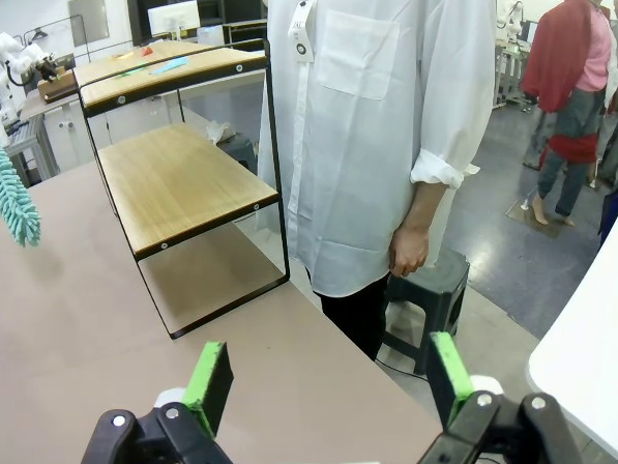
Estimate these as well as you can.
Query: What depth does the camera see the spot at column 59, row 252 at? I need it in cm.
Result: about 66.9 cm
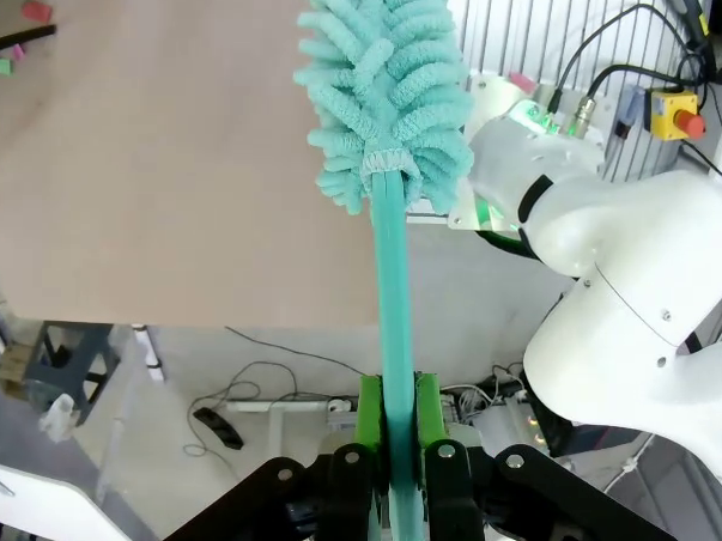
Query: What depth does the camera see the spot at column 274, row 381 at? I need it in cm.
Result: about 189.3 cm
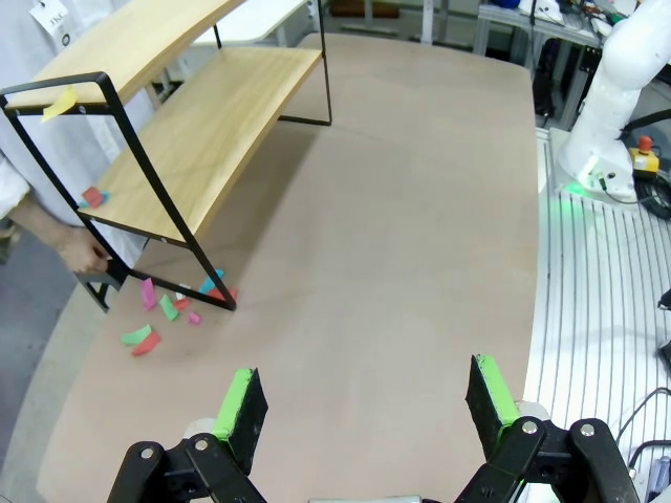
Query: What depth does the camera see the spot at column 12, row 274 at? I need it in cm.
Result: about 158.8 cm
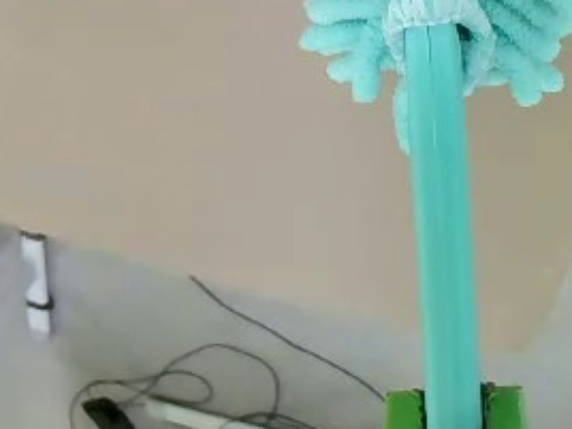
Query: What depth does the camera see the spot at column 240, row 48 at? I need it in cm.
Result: about 48.3 cm
